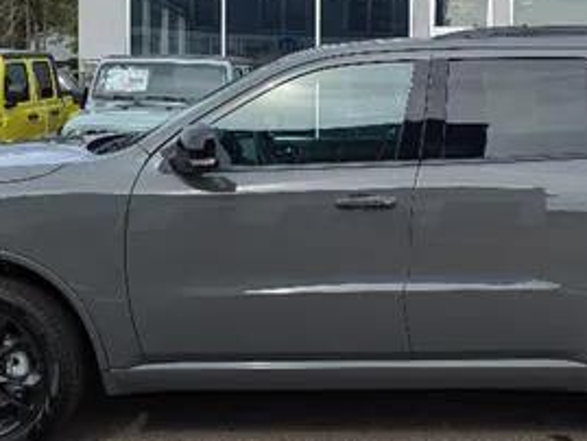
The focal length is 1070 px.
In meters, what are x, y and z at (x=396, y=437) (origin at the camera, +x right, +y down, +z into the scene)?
(0.46, 0.96, 4.76)

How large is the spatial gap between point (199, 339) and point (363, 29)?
15644 mm

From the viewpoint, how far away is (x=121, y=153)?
4.52 meters

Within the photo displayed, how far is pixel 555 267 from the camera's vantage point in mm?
4267

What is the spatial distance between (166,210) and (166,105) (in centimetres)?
703

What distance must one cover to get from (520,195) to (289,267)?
981 mm

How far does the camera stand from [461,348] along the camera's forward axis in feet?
14.4

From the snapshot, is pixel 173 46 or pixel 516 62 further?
pixel 173 46

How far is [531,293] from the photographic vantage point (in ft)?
14.1

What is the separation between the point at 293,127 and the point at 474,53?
0.84 metres

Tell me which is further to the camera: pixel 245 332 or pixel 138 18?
pixel 138 18

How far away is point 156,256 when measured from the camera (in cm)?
440

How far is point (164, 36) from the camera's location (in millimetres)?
19684

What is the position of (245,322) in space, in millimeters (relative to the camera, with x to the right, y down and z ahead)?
(-191, 412, 4410)

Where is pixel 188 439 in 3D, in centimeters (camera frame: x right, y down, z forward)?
(-45, 96, 481)

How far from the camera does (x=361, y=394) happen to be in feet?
17.4

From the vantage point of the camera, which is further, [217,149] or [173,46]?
[173,46]

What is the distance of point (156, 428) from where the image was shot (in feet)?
16.3

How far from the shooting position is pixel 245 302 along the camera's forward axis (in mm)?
4388

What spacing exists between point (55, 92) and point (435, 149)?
30.3 ft

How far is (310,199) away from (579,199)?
1087 millimetres
